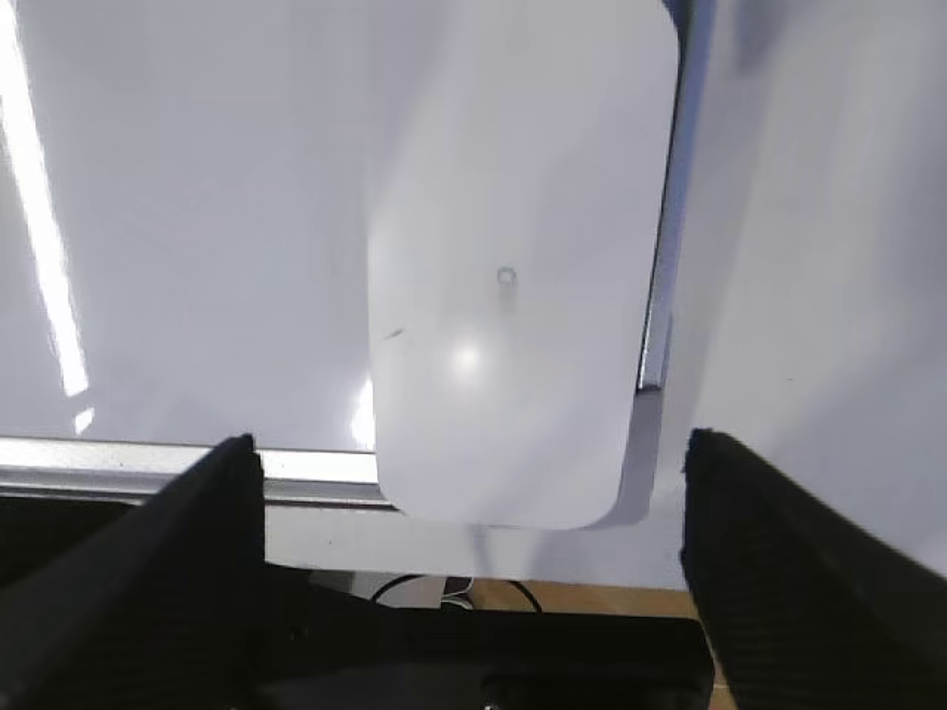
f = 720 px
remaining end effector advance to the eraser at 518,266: 5 cm
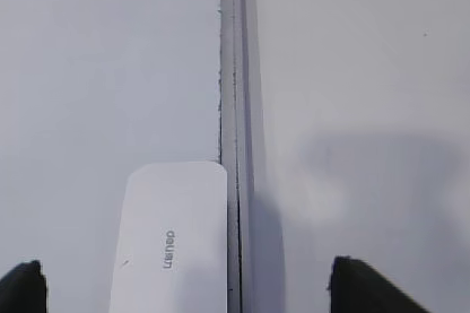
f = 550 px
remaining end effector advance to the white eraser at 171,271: 14 cm
